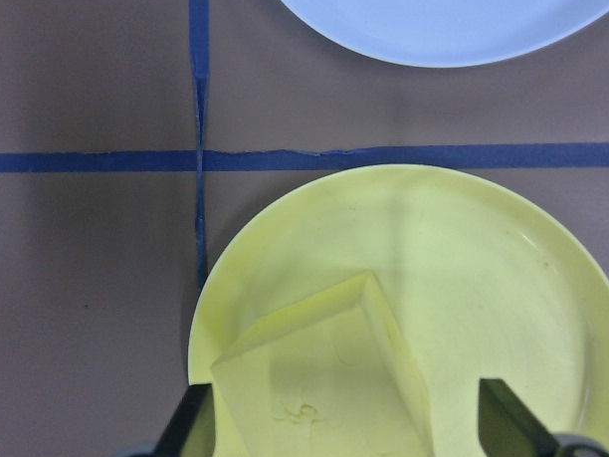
- How far does the camera sit from the yellow block located at x=318, y=386 in mm? Just the number.
= 165
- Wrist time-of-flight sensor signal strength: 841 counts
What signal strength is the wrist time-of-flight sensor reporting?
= The sensor is reporting a signal strength of 841 counts.
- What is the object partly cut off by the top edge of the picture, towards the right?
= A pale bluish-white plate
- The yellow plate located at x=506, y=288 is how far from the camera in mm? Just the number.
= 208
- Point x=430, y=188 — depth in mm? Just the number.
= 204
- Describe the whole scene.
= A yellow block rests on a round yellow plate, with dark gripper fingers on either side of it near the bottom of the picture. The plate sits on a greyish surface marked with crossing strips of blue tape, and part of a paler plate shows at the top.
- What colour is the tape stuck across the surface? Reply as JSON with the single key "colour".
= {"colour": "blue"}
